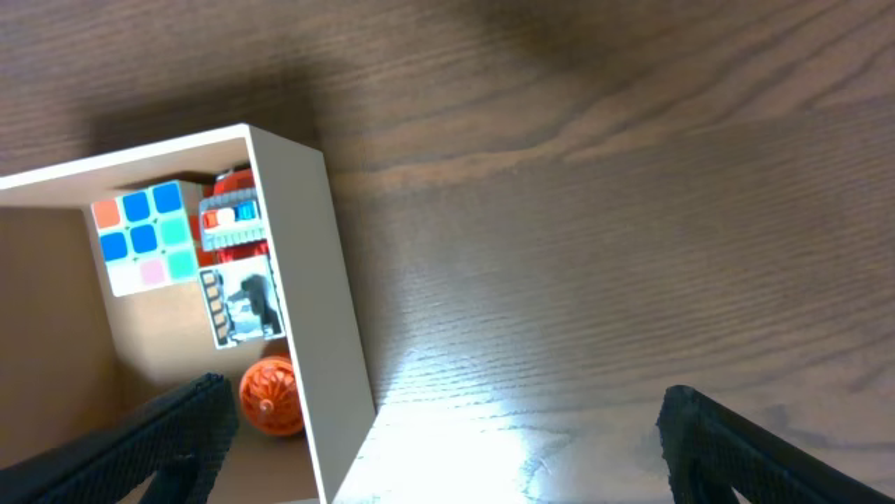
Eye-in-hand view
Prompt: The colourful puzzle cube near 147,221 won't move. To reach it, does the round orange lattice toy go up or down in the image?
Response: up

Prompt: For the round orange lattice toy to end up horizontally centred in the image, which way sideways does it need to move?
Response: right

Prompt: Determine whether the gripper lies to the right or left of the colourful puzzle cube near 147,221 in image coordinates.
Response: right

